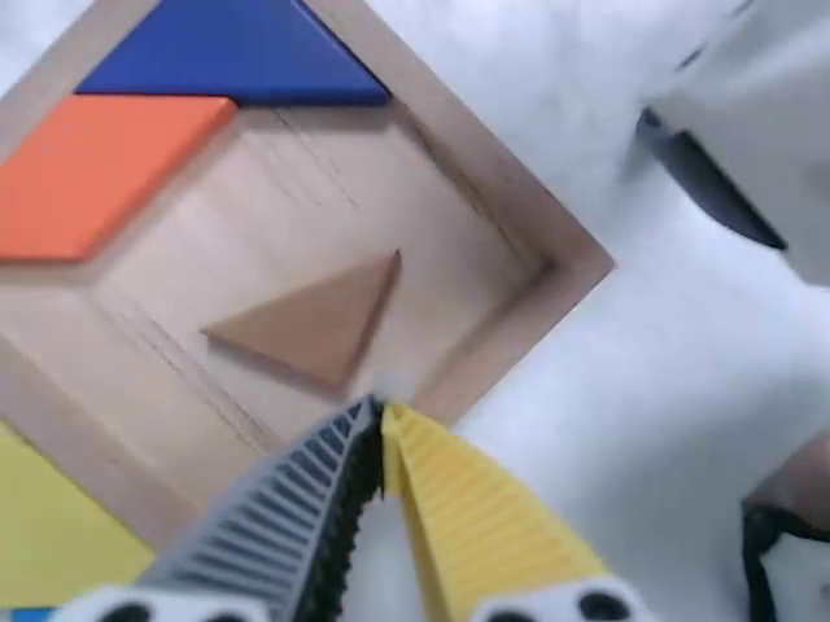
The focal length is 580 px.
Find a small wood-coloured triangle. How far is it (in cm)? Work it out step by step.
Location: (313, 325)
Edges: (299, 289), (341, 391)
Size in pixels = sqrt((341 - 299)**2 + (391 - 289)**2) = 110 px
Actual size ~ 2.7 cm
Distance from the camera = focal length * actual size / size in pixels = 580 * 2.7 / 110 = 14.2 cm
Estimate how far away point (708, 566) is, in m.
0.149
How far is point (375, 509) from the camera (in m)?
0.145
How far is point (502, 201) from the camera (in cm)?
13.4
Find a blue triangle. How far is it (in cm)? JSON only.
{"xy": [235, 53], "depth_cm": 13.0}
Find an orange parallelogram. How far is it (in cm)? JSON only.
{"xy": [97, 170], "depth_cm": 13.0}
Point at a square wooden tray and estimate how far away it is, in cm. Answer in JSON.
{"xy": [519, 220], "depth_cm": 13.5}
